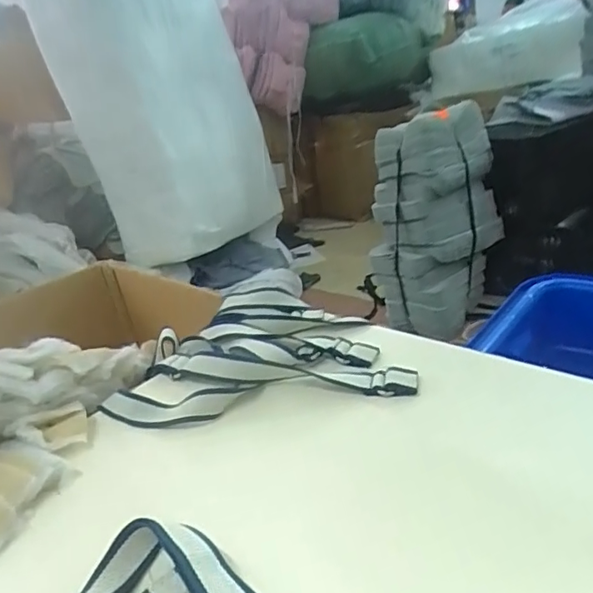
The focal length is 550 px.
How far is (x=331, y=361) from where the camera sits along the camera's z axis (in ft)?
2.035

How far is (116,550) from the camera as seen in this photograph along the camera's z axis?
40.9cm

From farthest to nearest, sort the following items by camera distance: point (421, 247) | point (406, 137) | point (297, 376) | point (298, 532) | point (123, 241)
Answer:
point (123, 241), point (421, 247), point (406, 137), point (297, 376), point (298, 532)

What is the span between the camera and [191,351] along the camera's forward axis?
0.667 metres

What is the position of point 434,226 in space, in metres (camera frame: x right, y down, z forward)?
(0.498, -0.251, 1.975)

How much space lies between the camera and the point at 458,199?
6.209ft

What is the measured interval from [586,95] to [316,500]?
2.029 m

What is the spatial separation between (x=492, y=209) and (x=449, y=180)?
371mm

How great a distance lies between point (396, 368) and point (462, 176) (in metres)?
1.483

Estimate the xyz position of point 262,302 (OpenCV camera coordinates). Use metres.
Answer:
(-0.046, 0.009, 0.752)

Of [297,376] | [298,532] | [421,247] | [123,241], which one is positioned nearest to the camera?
[298,532]

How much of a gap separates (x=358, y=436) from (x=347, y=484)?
4.7 centimetres

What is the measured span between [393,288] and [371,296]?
0.377 metres

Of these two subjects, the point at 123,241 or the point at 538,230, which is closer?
the point at 538,230

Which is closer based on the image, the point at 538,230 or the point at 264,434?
the point at 264,434

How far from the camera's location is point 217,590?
351 mm

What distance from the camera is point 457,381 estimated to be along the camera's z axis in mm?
540

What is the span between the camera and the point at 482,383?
0.525 m

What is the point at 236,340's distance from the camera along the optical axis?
2.202 feet

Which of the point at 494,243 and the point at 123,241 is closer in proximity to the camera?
the point at 494,243

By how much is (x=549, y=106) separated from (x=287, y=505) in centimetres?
200.3

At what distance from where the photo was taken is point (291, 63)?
2673 mm

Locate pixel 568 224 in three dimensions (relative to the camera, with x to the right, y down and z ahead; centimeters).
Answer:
(104.4, -27.7, 209.7)
